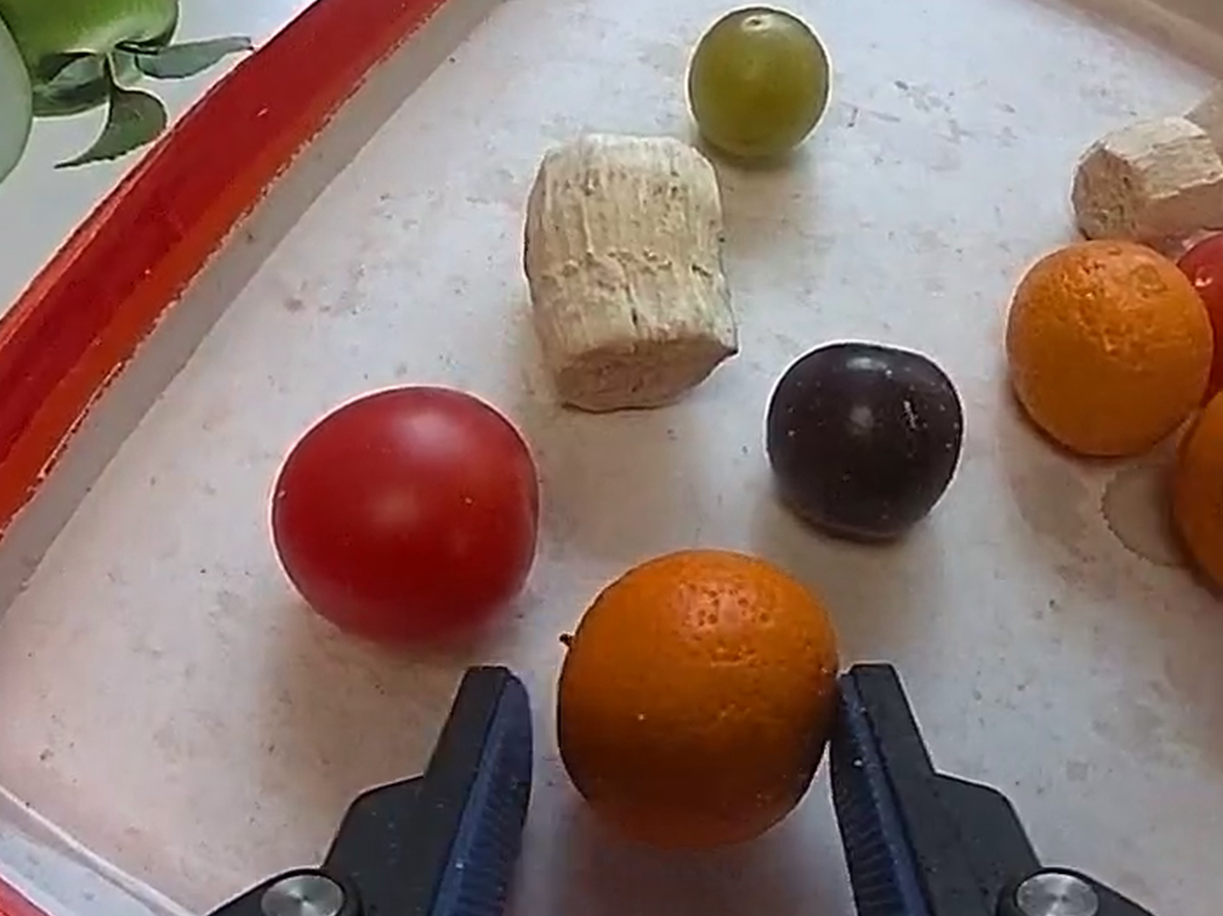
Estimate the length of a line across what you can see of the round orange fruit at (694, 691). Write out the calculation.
Physical size ≈ 3.4 cm
Opposite edges: (663, 848), (723, 551)
Size in the image = sqrt((723 - 663)^2 + (848 - 551)^2) = 303 px
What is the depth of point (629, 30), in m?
0.21
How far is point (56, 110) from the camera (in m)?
0.17
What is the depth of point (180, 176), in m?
0.14
